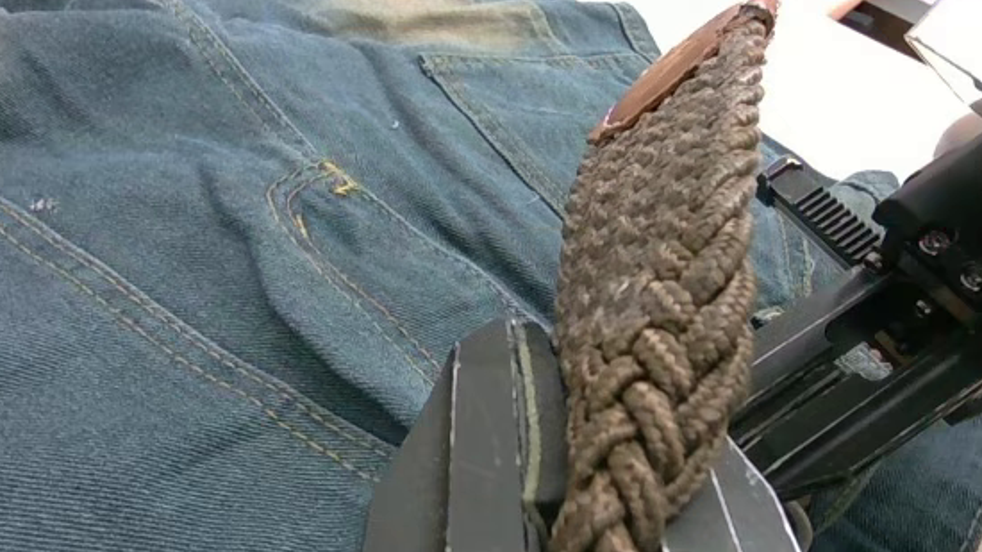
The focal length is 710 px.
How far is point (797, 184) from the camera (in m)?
0.195
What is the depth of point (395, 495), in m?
0.064
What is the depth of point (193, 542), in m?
0.154
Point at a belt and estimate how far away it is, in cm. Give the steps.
Location: (661, 295)
Endpoints: (559, 363), (749, 380)
Size in pixels = √((749 − 559)² + (380 − 363)²) = 191 px
Real size ≈ 1.8 cm
Depth = focal length × real size / size in pixels = 710 × 1.8 / 191 = 6.7 cm
